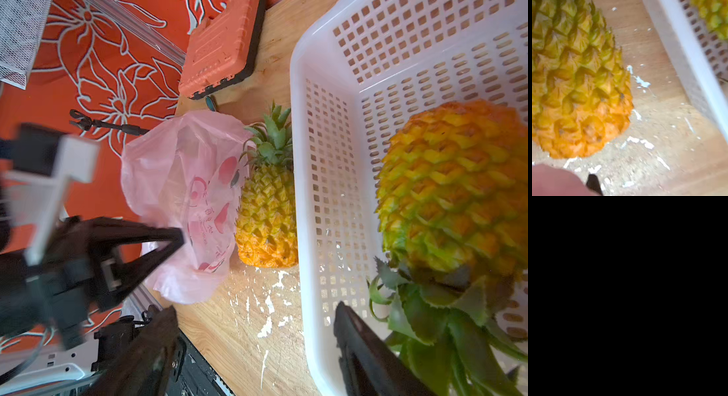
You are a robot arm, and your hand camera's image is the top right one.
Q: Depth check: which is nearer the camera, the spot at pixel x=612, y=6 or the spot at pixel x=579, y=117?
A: spot at pixel x=579, y=117
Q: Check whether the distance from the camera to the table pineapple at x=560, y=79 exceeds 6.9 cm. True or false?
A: True
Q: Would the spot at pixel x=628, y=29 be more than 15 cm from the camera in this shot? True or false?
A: True
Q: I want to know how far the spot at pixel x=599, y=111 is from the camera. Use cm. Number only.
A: 17.6
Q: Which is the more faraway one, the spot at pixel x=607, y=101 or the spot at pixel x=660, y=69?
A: spot at pixel x=660, y=69
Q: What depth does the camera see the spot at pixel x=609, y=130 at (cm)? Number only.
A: 18.5
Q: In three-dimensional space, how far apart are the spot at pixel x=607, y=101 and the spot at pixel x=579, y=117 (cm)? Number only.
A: 2.3
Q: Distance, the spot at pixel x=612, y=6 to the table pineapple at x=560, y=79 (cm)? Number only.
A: 13.5
